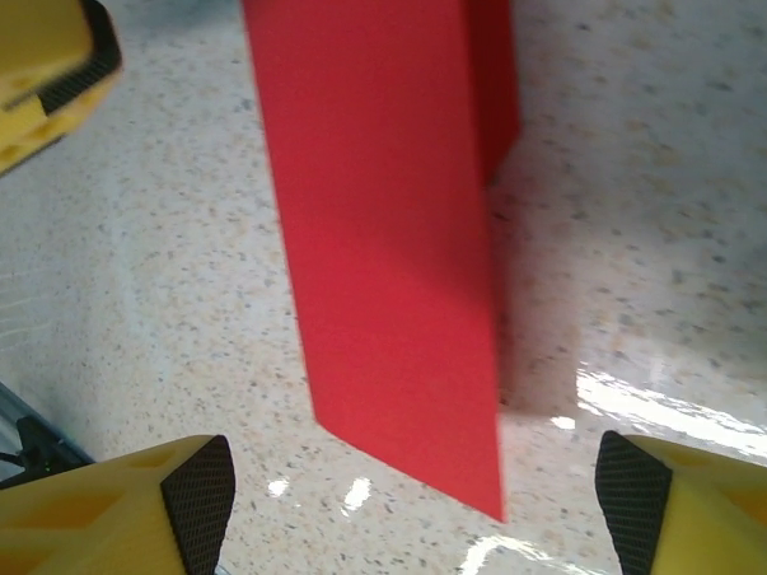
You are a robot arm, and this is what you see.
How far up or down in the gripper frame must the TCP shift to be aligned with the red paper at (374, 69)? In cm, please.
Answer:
Up: 6.3 cm.
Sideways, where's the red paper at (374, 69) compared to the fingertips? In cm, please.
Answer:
Left: 1.1 cm.
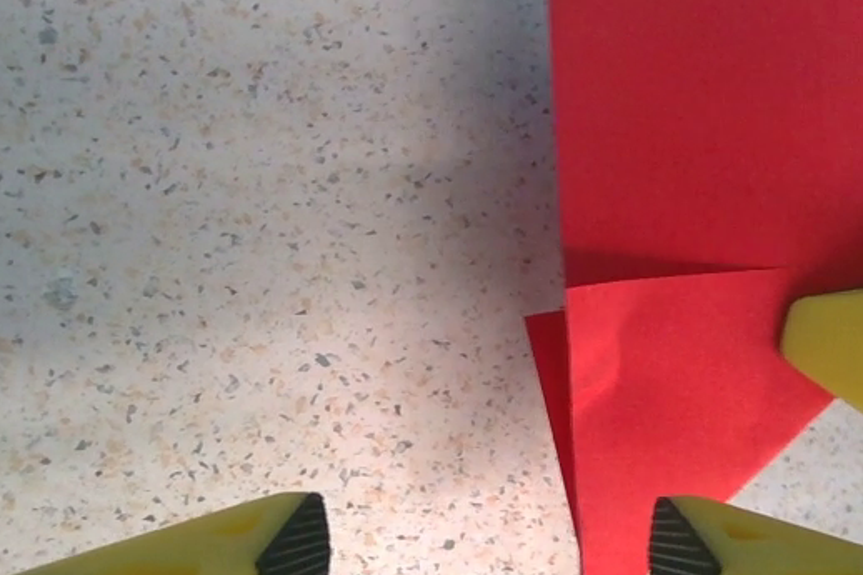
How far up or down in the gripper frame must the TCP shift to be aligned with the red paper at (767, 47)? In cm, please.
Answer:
Up: 5.5 cm.
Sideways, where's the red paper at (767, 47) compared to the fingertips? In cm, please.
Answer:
Right: 6.5 cm.
